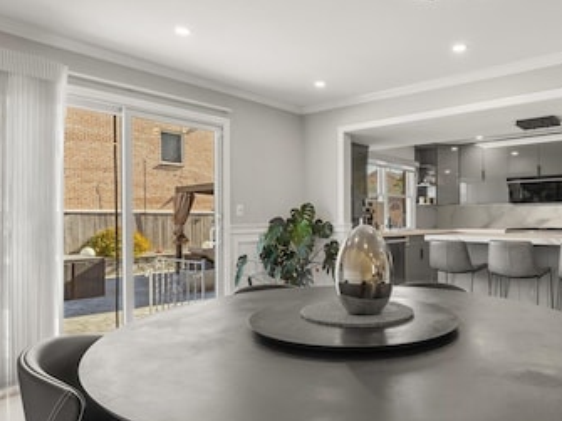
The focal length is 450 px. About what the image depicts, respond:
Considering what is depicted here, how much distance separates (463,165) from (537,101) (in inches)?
124

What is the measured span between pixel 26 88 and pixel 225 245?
212 centimetres

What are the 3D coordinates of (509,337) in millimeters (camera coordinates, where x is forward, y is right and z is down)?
(1205, 665, 372)

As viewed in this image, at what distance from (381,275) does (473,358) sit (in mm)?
434

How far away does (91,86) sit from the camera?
12.8 ft

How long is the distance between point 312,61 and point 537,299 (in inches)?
124

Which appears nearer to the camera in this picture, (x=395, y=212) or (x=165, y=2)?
(x=165, y=2)

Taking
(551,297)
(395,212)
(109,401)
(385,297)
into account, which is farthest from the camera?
(395,212)

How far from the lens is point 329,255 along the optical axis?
4999 millimetres

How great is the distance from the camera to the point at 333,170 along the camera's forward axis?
5.22 m

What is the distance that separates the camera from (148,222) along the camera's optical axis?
14.0 ft

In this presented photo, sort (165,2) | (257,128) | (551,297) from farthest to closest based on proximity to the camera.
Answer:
(257,128) → (551,297) → (165,2)

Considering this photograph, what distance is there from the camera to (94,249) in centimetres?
405

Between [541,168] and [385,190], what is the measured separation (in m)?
2.41

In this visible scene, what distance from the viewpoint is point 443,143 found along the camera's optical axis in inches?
258

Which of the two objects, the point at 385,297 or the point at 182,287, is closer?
the point at 385,297

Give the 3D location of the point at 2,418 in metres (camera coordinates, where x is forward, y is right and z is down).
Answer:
(2.87, -1.55, 1.20)

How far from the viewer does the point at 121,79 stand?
4070 millimetres

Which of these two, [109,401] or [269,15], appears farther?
[269,15]

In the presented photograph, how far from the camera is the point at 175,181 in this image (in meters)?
4.49

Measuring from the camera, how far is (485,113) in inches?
161

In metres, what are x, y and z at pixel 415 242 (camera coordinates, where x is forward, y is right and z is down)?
(6.39, 2.01, 0.48)

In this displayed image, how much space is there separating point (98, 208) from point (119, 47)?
1.31 metres
